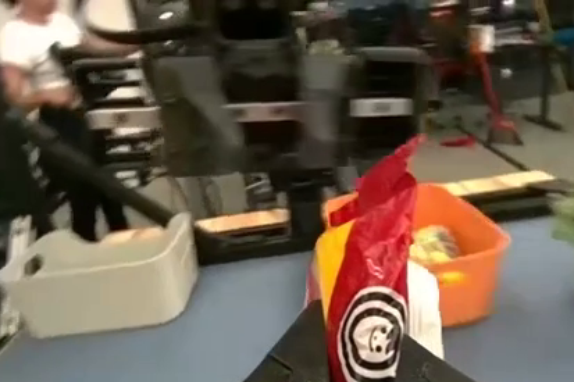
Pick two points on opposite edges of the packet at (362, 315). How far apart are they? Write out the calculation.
Real size ≈ 1.4 cm
Endpoints: (325, 313), (408, 319)
Size in the image = √((408 - 325)² + (319 - 313)²) = 83 px
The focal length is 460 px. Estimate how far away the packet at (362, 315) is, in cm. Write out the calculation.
Distance = focal length · real size / size in the image = 460 · 1.4 / 83 = 7.8 cm
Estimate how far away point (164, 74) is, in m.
0.21
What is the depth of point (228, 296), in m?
0.53
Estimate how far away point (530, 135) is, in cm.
410.3
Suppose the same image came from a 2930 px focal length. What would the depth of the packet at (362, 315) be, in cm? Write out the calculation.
Distance = focal length · real size / size in the image = 2930 · 1.4 / 83 = 49.4 cm
